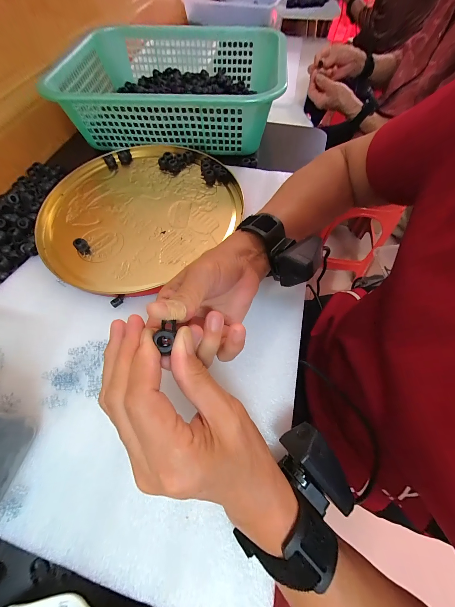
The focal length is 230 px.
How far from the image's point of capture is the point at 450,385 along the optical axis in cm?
16.5

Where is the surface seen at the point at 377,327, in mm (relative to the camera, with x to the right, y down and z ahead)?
(177, 28, 281)

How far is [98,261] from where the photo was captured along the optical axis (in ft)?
1.032

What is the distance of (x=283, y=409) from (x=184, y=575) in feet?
0.474

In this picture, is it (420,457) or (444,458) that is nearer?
(444,458)

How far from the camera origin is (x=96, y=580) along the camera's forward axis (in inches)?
6.87

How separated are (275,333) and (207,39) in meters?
0.633

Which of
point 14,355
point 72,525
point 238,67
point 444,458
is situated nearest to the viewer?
point 444,458

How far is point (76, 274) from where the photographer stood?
304 mm

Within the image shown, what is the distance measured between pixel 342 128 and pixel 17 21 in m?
0.727

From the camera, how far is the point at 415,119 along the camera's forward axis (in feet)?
0.737

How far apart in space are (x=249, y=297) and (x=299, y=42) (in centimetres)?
134.9

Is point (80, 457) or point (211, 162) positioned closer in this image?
point (80, 457)

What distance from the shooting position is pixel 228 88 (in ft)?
1.689

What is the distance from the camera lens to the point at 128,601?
0.553ft

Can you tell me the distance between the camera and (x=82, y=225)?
0.347 m

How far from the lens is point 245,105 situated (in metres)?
0.338

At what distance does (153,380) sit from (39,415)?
7.38 inches

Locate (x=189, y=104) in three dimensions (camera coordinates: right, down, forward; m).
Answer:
(-0.057, -0.293, 0.346)

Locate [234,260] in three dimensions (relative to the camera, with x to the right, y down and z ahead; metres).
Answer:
(0.006, -0.037, 0.206)

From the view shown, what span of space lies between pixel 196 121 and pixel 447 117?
1.054 feet

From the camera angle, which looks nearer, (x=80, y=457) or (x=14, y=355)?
(x=80, y=457)

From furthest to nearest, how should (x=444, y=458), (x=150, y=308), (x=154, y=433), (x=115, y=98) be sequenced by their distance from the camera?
(x=115, y=98), (x=444, y=458), (x=150, y=308), (x=154, y=433)
